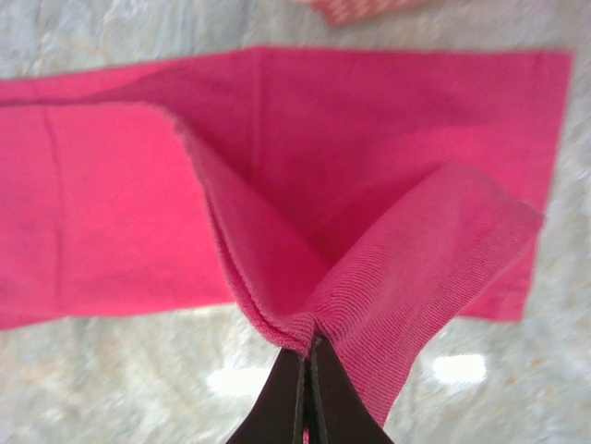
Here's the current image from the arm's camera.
Query: Which is the far one, the spot at pixel (182,260) or the long pants located at (388,139)?
Result: In this photo, of the spot at pixel (182,260) and the long pants located at (388,139), the more distant one is the spot at pixel (182,260).
Query: Out of the spot at pixel (406,408) and the spot at pixel (464,15), which is closer in?
Result: The nearer to the camera, of the spot at pixel (406,408) and the spot at pixel (464,15), is the spot at pixel (464,15).
Query: What's the depth of the spot at pixel (552,316) in this frame?
Result: The image puts the spot at pixel (552,316) at a depth of 284 millimetres.
Query: From this vantage point, how far off is the spot at pixel (457,69)?
Result: The spot at pixel (457,69) sits 269 millimetres from the camera.
Query: I want to know how far the spot at pixel (12,119) is from the camera.
Result: The spot at pixel (12,119) appears at a camera distance of 375 millimetres.
